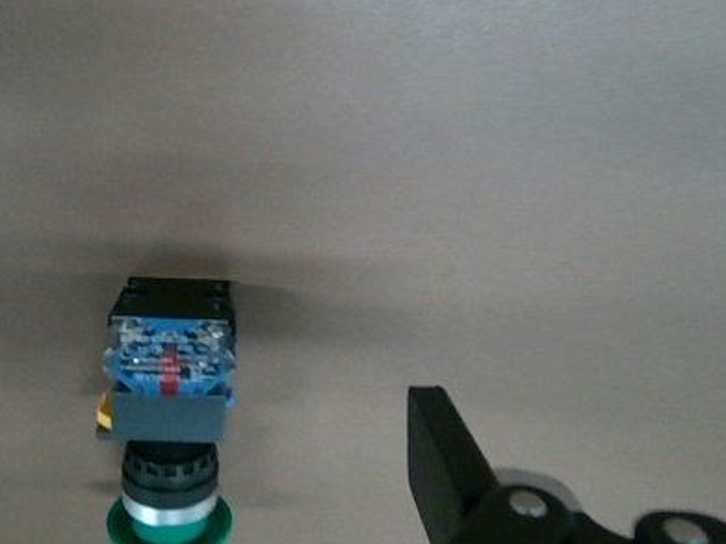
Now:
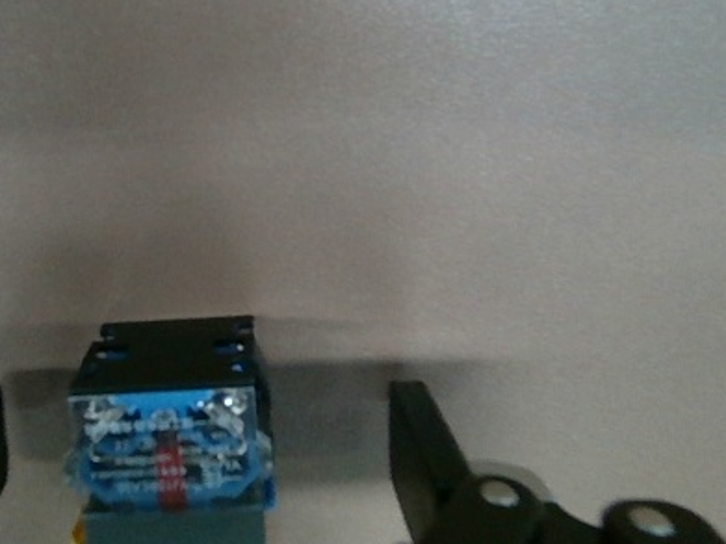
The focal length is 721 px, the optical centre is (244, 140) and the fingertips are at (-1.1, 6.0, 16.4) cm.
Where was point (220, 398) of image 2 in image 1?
[206, 326]
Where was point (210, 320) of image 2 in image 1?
[201, 280]
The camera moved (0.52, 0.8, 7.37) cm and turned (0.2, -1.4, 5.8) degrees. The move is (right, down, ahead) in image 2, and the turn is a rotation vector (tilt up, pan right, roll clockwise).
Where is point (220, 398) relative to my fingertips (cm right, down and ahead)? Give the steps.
In image 1: (206, 326)
Lens distortion: small
With the camera's turn undone = (206, 326) rotated by (-0.2, 1.4, -5.8) degrees = (243, 331)
Disparity in y = 331 - 398 = -67 px
Pixels from centre = 331 - 140 = 191 px
Depth = (focal length * move down - pixels from centre * move ahead) / disparity = (721 * 0.8 - 191 * 7.37) / (-67) = (576.8 - 1407.67) / (-67) = -830.87 / (-67) = 12.4 cm
Right of the camera = (x - centre x) * depth / focal length = (220 - 244) * 12.4 / 721 = -0.4 cm
Down from the camera = (y - centre y) * depth / focal length = (398 - 140) * 12.4 / 721 = 4.4 cm
From the fingertips = (right, down, depth) - fingertips = (-0.4, 4.4, 12.4) - (-1.1, 6.0, 16.4) = (0.7, -1.6, -4.0) cm
Between the fingers? no
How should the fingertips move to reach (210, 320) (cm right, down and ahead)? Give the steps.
In image 1: (201, 280)
Lens distortion: small
With the camera's turn undone = (201, 280) rotated by (-0.2, 1.4, -5.8) degrees = (233, 285)
Disparity in y = 285 - 320 = -35 px
Pixels from centre = 285 - 140 = 145 px
Depth = (focal length * move down - pixels from centre * move ahead) / disparity = (721 * 0.8 - 145 * 7.37) / (-35) = (576.8 - 1068.65) / (-35) = -491.85 / (-35) = 14.1 cm
Right of the camera = (x - centre x) * depth / focal length = (210 - 244) * 14.1 / 721 = -0.7 cm
Down from the camera = (y - centre y) * depth / focal length = (320 - 140) * 14.1 / 721 = 3.5 cm
From the fingertips = (right, down, depth) - fingertips = (-0.7, 3.5, 14.1) - (-1.1, 6.0, 16.4) = (0.4, -2.5, -2.3) cm
Between the fingers? no
